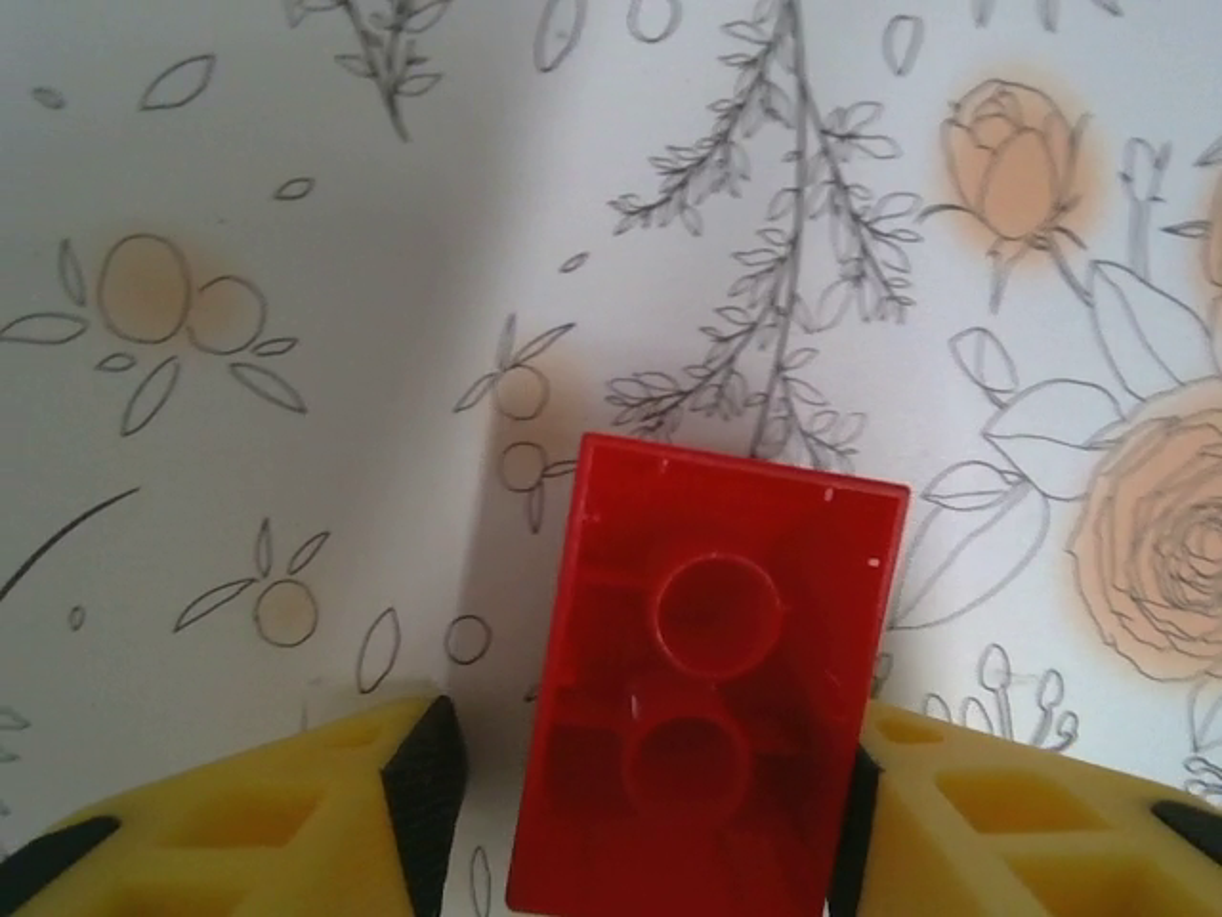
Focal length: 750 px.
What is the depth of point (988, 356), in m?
0.09
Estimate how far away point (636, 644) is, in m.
0.07
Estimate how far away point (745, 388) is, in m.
0.09
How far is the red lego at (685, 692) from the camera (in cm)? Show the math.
Actual size ≈ 3.3 cm
Edge pixels: (544, 669), (862, 723)
Size in the image = √((862 - 544)² + (723 - 669)²) = 323 px
Distance = focal length × actual size / size in the image = 750 × 3.3 / 323 = 7.7 cm
